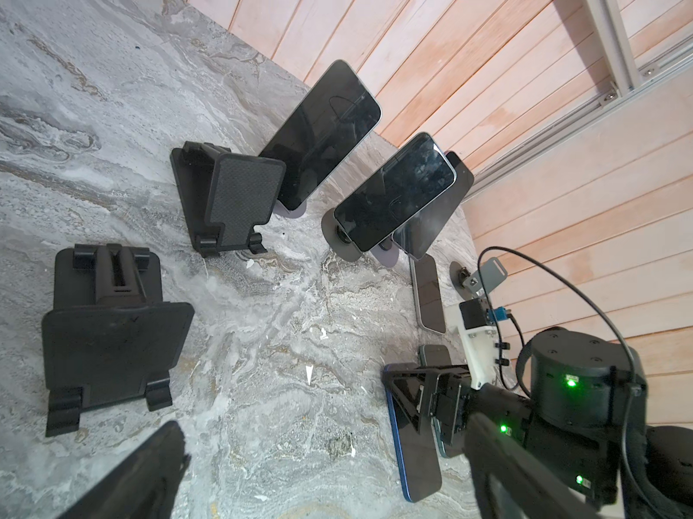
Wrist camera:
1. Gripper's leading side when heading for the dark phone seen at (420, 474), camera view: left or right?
Right
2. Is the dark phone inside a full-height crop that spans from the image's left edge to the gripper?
No
